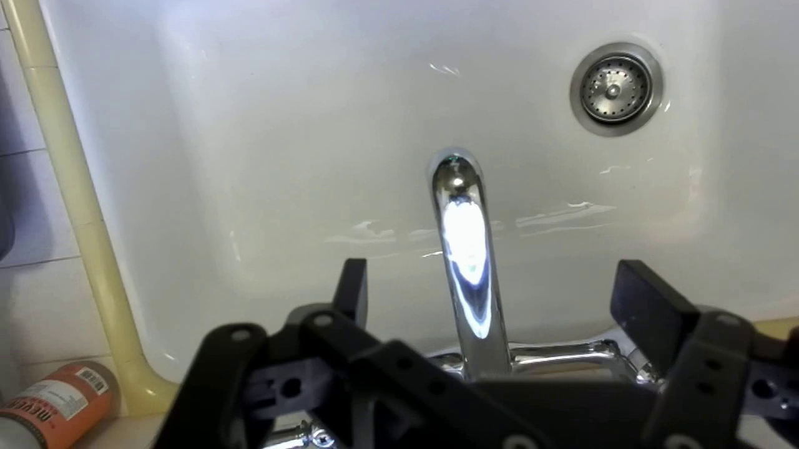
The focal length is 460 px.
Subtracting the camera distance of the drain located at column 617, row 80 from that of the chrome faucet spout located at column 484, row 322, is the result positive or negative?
Negative.
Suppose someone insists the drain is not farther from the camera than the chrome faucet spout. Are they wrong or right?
Wrong.
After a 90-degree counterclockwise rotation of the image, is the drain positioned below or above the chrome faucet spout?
Above.
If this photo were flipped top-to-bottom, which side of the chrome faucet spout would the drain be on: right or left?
Right.
